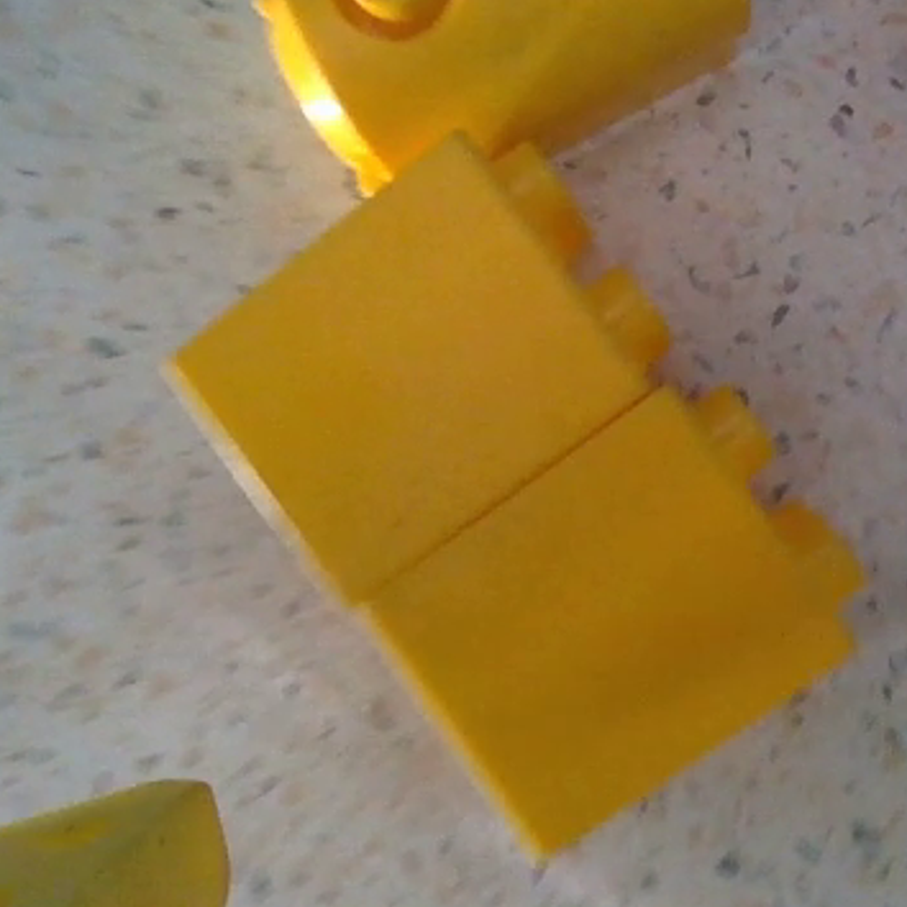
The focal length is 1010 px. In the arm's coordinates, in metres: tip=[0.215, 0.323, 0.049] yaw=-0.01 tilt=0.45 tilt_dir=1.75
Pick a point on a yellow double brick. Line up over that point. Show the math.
Yellow double brick: at (511, 488)
Where the gripper would land: (610, 809)
Offset right in the picture ~ -0.009 m
Offset up in the picture ~ 0.032 m
Picture right, in the arm's axes = (cos(yaw), sin(yaw)) = (cos(-0.01), sin(-0.01)) = (1.000, -0.010)
Picture up, in the arm's axes = (-sin(yaw), cos(yaw)) = (0.010, 1.000)
Move = offset right * picture right + offset up * picture up = -0.009 * (1.000, -0.010) + 0.032 * (0.010, 1.000) = (-0.009, 0.032) m
Goal = tip + move = (0.215, 0.323) + (-0.009, 0.032) = (0.206, 0.355) m
Distance to move = sqrt((-0.009)**2 + 0.032**2) = 0.033 m
Lined up to begin with (within 0.02 m)? 0.033 >= 0.02, so no
